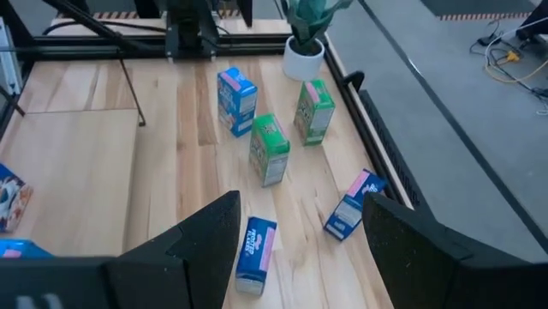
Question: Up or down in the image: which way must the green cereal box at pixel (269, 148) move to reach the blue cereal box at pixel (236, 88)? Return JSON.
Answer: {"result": "up"}

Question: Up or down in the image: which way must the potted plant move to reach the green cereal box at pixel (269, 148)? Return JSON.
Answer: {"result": "down"}

